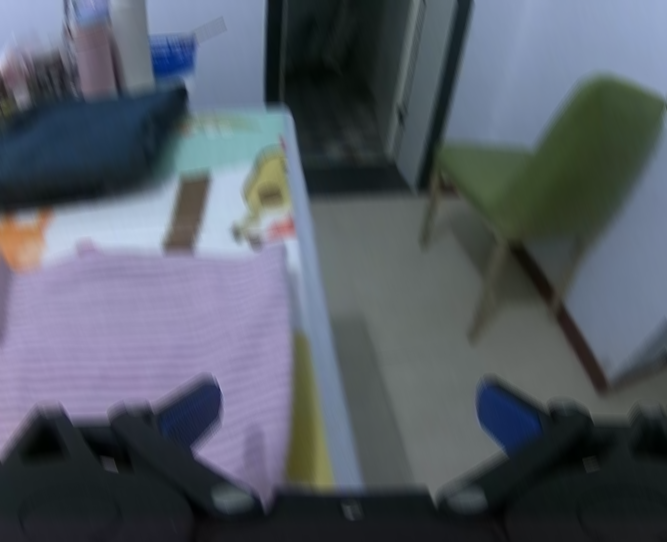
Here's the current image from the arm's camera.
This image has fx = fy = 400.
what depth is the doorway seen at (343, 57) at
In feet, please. 9.3 ft.
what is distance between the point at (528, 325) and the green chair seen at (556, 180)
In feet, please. 2.1 ft.
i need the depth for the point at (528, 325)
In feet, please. 4.1 ft.
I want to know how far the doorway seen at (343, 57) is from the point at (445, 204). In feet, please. 6.0 ft.
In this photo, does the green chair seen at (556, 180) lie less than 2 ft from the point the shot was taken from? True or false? False.
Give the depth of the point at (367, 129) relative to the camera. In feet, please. 7.4 ft.
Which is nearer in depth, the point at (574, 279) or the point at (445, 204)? The point at (574, 279).
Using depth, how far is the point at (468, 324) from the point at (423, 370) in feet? 0.8 ft.
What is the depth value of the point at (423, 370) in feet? 3.7 ft.
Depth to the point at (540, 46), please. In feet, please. 3.5 ft.
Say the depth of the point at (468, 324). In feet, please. 4.1 ft.
